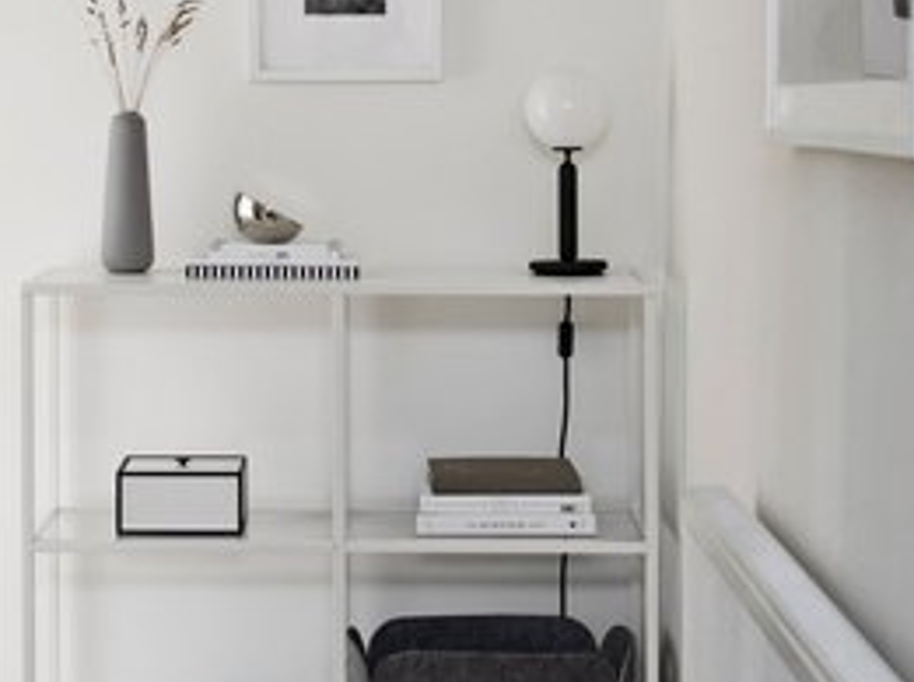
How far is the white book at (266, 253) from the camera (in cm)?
362.5
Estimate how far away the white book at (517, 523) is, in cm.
354.8
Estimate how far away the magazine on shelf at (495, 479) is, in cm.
361.3
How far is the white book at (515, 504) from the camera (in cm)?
355.8
